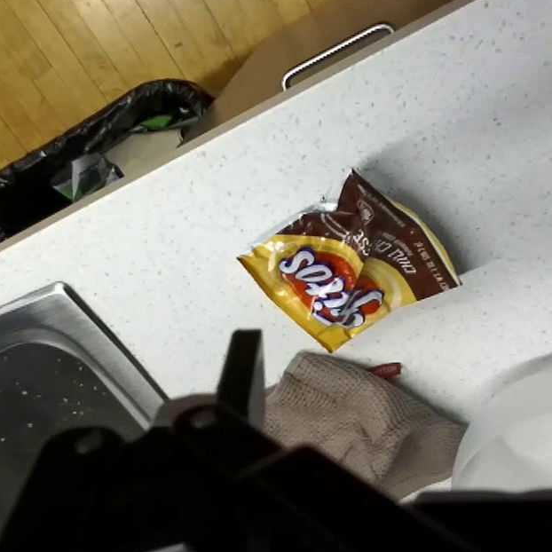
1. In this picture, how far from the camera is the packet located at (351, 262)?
45.1 centimetres
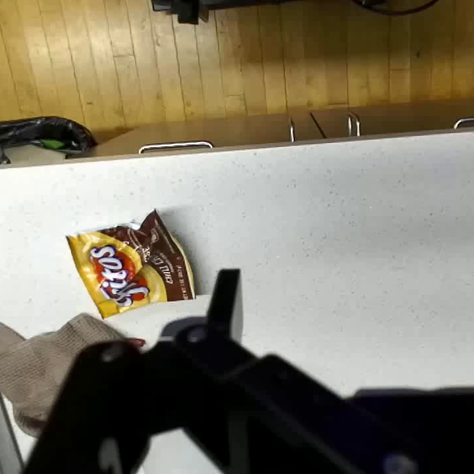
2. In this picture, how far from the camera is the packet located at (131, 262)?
54.6 centimetres
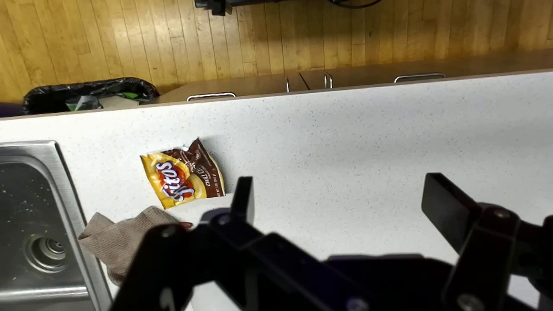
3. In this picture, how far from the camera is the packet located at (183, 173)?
54.6 centimetres
